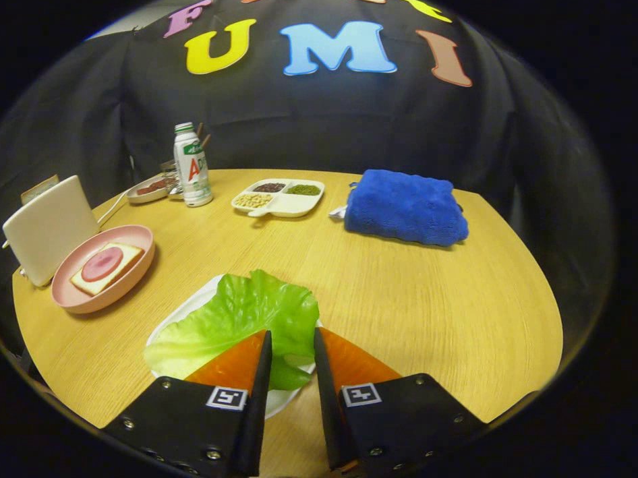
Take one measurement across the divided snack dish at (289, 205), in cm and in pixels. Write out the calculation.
Real span ≈ 17.7 cm
Edges: (234, 197), (321, 197)
Apparent span = 321 − 234 = 87 px
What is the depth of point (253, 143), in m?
0.685
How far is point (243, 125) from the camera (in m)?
0.647
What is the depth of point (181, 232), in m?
0.364
